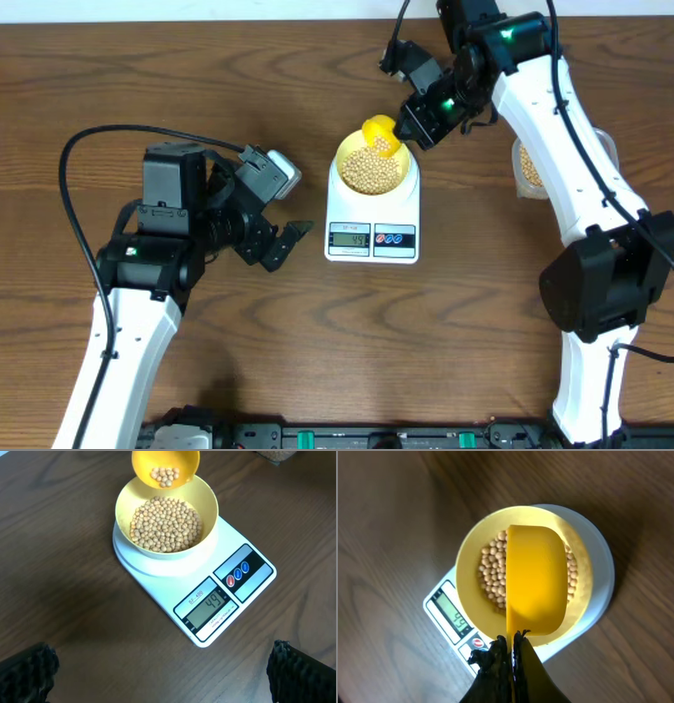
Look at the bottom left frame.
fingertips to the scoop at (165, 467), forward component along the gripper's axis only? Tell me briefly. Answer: Estimated 18.6 cm.
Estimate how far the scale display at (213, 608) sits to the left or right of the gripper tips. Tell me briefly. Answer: 6.3 cm to the right, approximately.
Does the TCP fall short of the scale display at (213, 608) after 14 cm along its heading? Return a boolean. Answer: True
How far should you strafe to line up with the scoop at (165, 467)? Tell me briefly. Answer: Approximately 0.2 cm to the right.
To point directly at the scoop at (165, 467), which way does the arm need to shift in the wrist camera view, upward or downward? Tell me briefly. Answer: Up.
